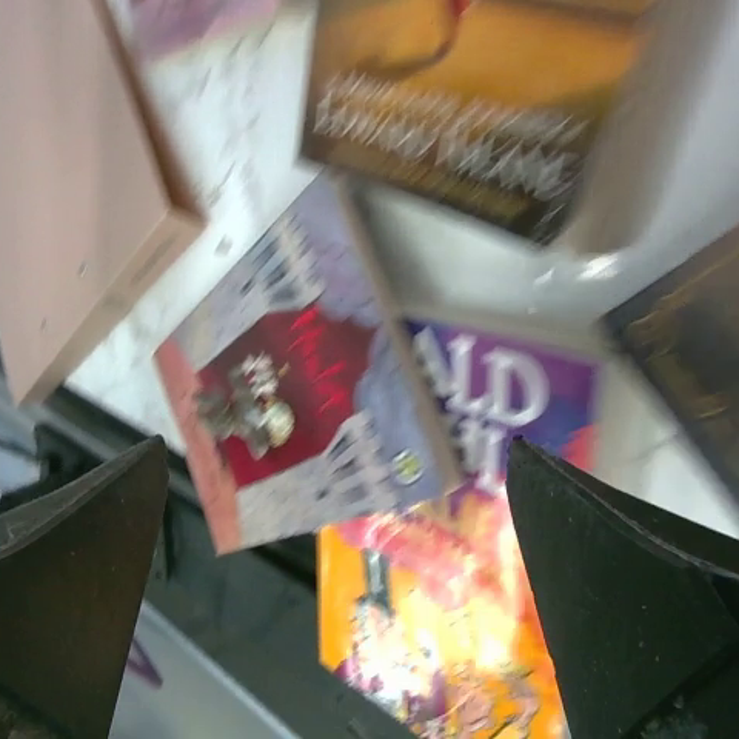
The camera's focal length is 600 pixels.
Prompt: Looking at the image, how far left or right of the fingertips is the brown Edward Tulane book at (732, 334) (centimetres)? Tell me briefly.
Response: About 10.2 cm to the right, I think.

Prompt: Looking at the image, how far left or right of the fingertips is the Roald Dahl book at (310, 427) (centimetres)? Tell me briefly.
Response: About 1.2 cm to the left, I think.

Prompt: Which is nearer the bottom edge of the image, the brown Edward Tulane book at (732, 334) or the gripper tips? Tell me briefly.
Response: The gripper tips are nearer the bottom of the image than the brown Edward Tulane book at (732, 334).

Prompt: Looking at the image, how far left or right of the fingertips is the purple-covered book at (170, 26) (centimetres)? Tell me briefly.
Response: About 7.7 cm to the left, I think.

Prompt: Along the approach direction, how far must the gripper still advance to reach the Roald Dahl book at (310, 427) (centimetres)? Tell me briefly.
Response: That'd be 7.3 cm.

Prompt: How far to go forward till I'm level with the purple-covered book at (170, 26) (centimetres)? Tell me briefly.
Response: Looks like 22.3 cm.

